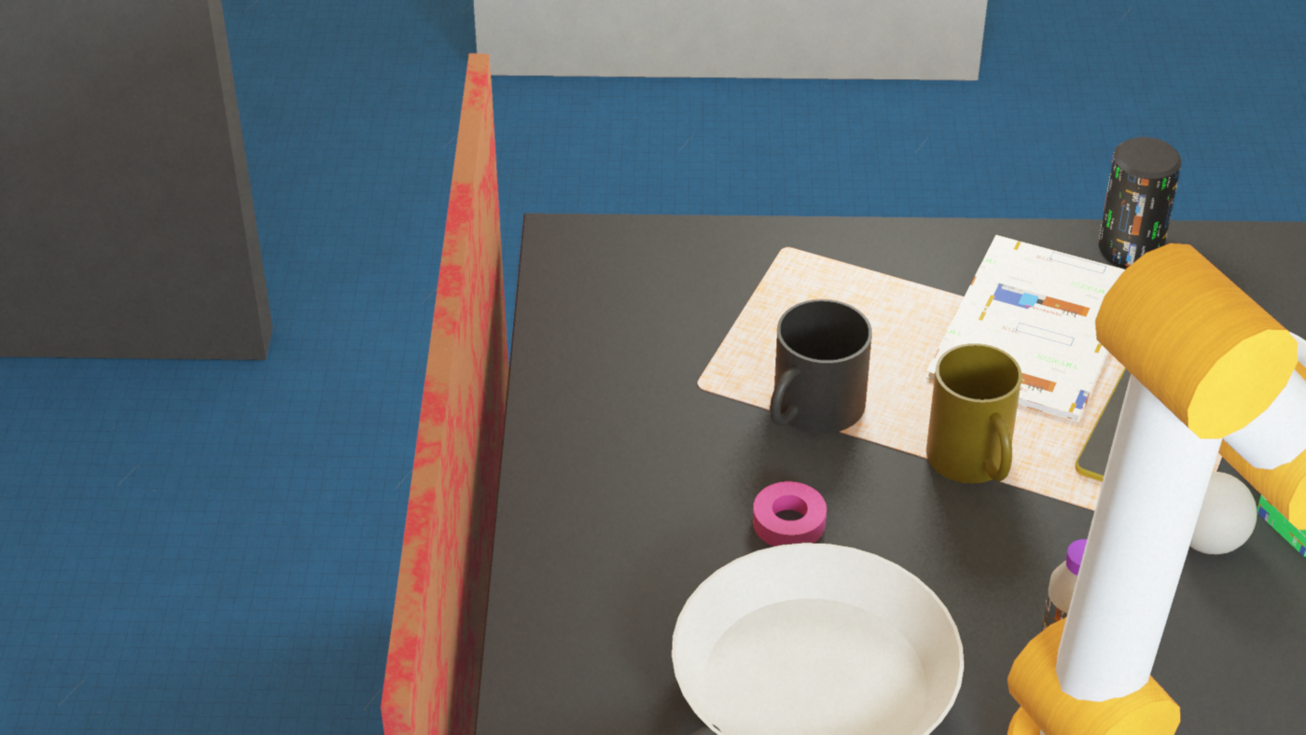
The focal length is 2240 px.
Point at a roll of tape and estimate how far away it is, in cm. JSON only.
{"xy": [792, 501], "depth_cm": 202.0}
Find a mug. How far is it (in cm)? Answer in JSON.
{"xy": [820, 382], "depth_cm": 205.2}
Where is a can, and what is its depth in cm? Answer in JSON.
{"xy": [1139, 199], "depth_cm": 220.8}
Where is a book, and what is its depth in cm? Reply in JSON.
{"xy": [1037, 321], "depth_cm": 219.8}
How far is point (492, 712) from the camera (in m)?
1.861
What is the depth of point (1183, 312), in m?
1.474
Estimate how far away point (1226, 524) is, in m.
1.938
